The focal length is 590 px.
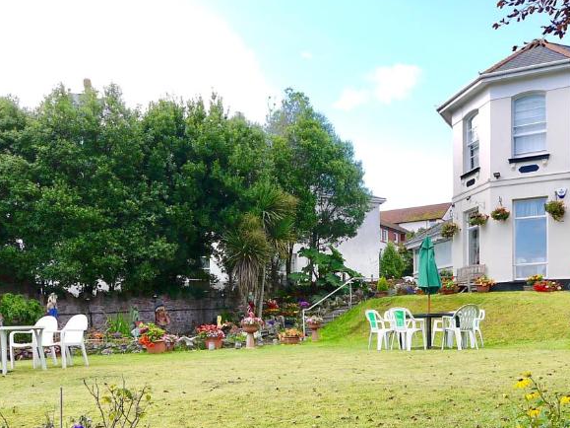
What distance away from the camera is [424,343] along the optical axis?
41.2ft

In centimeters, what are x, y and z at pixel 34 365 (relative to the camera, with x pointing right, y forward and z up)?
(-426, 1036, -259)

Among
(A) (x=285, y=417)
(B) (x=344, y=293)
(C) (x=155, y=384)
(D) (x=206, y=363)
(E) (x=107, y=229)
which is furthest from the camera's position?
(B) (x=344, y=293)

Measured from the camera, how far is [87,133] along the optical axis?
18.0m

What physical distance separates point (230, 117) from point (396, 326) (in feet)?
37.3

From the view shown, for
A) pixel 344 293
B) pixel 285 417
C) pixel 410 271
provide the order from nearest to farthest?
pixel 285 417
pixel 344 293
pixel 410 271

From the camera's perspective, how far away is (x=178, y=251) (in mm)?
18700

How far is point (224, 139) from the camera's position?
1903cm

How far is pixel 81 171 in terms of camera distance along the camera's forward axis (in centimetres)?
1795

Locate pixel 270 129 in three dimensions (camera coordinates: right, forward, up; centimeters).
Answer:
(-59, 2476, 354)

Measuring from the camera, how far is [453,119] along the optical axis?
2164 centimetres

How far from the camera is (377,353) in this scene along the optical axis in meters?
10.9

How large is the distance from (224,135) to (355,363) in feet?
38.3

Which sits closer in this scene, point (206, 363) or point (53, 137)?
point (206, 363)

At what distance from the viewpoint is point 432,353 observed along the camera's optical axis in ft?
33.7

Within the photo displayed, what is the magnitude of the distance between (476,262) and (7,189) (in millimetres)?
14710

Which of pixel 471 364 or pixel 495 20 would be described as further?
pixel 471 364

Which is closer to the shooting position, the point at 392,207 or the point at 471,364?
the point at 471,364

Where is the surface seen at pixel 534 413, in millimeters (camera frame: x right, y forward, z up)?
(1245, 2839, -996)

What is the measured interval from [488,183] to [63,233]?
509 inches

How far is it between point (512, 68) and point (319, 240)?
32.2 feet

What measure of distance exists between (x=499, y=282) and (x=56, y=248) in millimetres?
13124

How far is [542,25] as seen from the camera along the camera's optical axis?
509 centimetres
